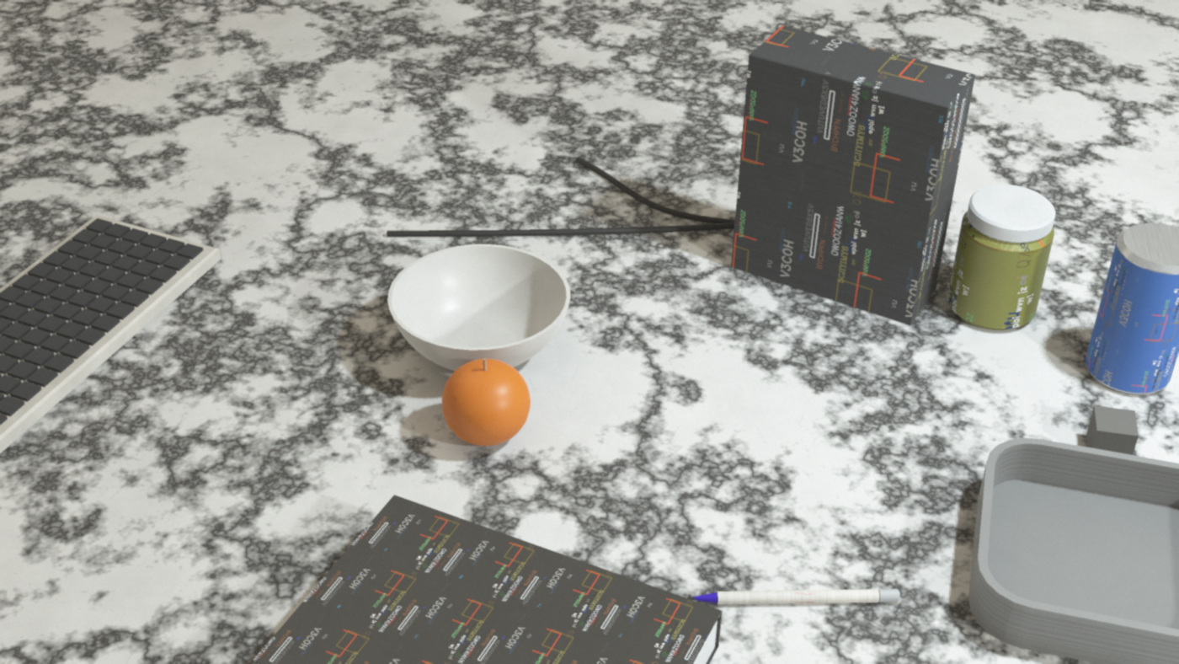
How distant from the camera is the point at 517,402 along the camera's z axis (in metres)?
1.109

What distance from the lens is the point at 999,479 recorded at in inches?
43.47

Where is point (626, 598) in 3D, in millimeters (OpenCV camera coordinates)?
(24, 169, 970)

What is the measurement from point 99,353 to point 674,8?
2.705 feet

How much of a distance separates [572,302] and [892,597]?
15.77 inches

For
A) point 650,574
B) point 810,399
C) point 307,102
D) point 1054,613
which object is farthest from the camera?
point 307,102

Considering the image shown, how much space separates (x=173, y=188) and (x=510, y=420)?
496mm

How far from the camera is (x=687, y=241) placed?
4.468 ft

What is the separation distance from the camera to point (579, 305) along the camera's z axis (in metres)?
1.282

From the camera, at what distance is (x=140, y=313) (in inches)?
48.84

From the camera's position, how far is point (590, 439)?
114.5cm

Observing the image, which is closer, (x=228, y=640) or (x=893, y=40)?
(x=228, y=640)

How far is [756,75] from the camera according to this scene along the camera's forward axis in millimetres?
1214

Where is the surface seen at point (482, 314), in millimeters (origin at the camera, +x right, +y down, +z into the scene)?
(-88, -14, 1260)

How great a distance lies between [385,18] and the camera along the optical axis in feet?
5.627

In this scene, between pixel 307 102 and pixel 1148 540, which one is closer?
pixel 1148 540

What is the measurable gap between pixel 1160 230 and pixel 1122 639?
1.152 feet

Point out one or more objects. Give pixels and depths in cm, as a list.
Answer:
- can [1138,313]: 115.0 cm
